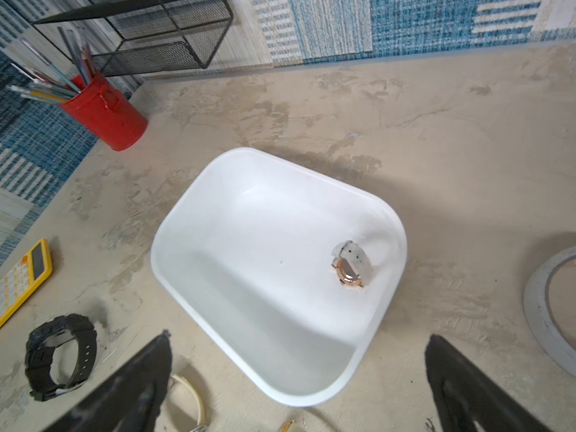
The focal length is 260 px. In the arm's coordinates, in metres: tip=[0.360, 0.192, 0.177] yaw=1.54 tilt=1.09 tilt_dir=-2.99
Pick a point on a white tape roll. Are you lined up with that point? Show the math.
White tape roll: pixel (542, 324)
Going straight down, the gripper lands at: (346, 373)
Gap right in the image ≈ 0.137 m
Gap up in the image ≈ 0.030 m
Image right, in the arm's axes = (cos(yaw), sin(yaw)) = (cos(1.54), sin(1.54)) = (0.031, 1.000)
Image up, in the arm's axes = (-sin(yaw), cos(yaw)) = (-1.000, 0.031)
Move = gap right · image right + gap up · image up = 0.137 · (0.031, 1.000) + 0.030 · (-1.000, 0.031) = (-0.026, 0.138) m
Goal = tip + move = (0.360, 0.192) + (-0.026, 0.138) = (0.334, 0.330) m
Distance to move = √((-0.026)² + 0.138²) = 0.140 m
Lined up (within 0.02 m)? 0.140 ≥ 0.02, so no
